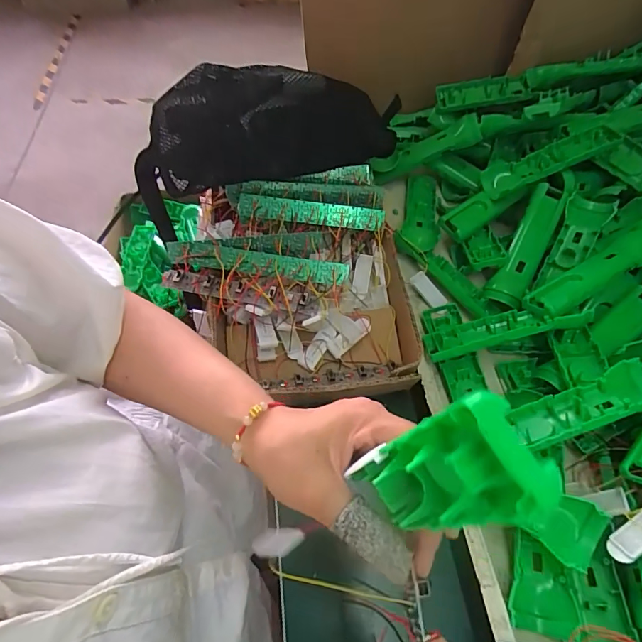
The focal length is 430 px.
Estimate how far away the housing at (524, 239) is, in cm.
53.5
